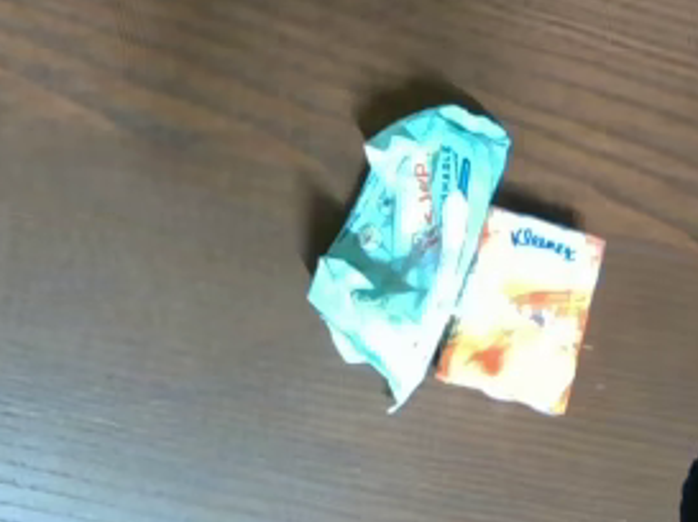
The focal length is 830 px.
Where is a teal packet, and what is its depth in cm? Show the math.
Pixel: (384, 295)
Opposite edges: (356, 363), (458, 108)
Apparent span = √((458 − 356)² + (363 − 108)²) = 275 px
True span ≈ 10.7 cm
Depth = focal length × true span ÷ apparent span = 830 × 10.7 ÷ 275 = 32.3 cm
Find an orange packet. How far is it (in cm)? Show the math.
Pixel: (510, 359)
Opposite edges: (499, 396), (552, 225)
Apparent span = √((552 − 499)² + (396 − 225)²) = 179 px
True span ≈ 7.2 cm
Depth = focal length × true span ÷ apparent span = 830 × 7.2 ÷ 179 = 33.4 cm
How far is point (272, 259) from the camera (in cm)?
34.6
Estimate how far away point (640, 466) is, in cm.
36.4
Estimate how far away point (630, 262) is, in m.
0.374
